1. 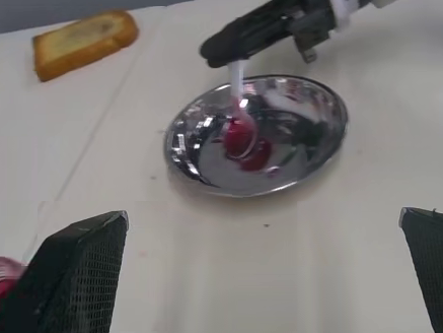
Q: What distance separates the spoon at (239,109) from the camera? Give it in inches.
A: Approx. 13.3in
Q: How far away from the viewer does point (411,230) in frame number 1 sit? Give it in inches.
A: Approx. 3.8in
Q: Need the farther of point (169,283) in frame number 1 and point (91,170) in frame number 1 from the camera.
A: Point (91,170) in frame number 1
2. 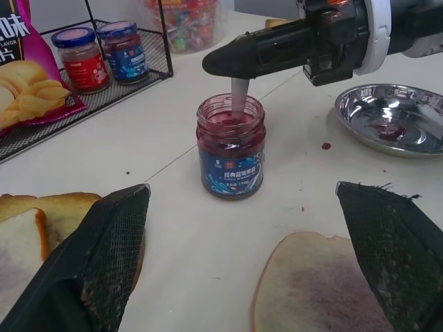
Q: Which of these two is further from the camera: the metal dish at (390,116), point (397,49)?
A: The metal dish at (390,116)
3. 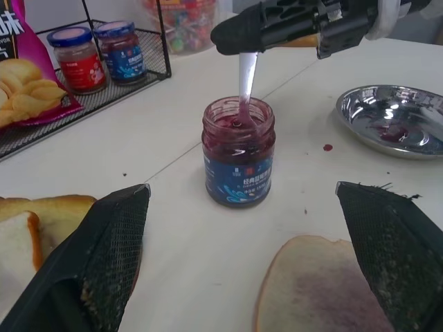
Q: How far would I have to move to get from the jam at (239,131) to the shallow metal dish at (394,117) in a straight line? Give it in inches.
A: Approx. 9.2in
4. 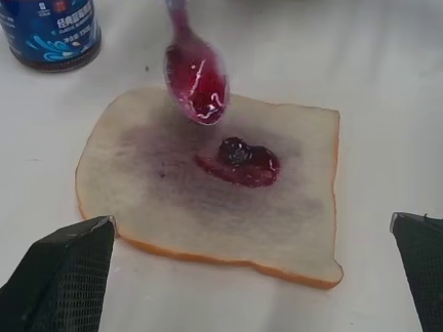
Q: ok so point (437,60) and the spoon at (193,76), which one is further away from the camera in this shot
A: Point (437,60)
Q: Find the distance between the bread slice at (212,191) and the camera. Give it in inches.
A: Approx. 7.9in
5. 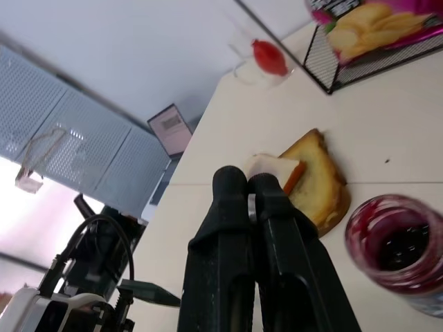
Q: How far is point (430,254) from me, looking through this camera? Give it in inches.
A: Approx. 5.8in
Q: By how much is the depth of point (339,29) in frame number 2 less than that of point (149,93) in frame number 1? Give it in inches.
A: 10.9in
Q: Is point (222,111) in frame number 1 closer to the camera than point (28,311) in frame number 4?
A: Nope
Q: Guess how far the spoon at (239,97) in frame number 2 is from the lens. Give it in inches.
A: Approx. 8.7in
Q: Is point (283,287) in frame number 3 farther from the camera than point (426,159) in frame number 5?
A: Nope
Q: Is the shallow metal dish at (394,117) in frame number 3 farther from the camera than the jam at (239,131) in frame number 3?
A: Yep
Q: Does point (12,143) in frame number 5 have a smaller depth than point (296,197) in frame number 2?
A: Nope
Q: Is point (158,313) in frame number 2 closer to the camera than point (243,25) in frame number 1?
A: Yep
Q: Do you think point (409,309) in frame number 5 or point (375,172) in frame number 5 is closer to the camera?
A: Point (409,309) in frame number 5
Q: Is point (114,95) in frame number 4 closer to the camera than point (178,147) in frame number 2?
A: Yep
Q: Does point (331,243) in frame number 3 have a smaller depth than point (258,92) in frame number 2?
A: Yep
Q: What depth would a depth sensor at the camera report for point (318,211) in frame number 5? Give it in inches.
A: Approx. 11.4in
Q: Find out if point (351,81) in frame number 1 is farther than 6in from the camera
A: Yep
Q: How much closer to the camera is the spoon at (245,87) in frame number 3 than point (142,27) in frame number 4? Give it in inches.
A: 3.6in
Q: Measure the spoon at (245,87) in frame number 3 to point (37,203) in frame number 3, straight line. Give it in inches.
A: Approx. 7.7in
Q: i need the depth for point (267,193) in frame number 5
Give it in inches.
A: Approx. 3.2in
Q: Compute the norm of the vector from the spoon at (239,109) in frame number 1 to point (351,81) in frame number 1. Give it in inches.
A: Approx. 4.1in
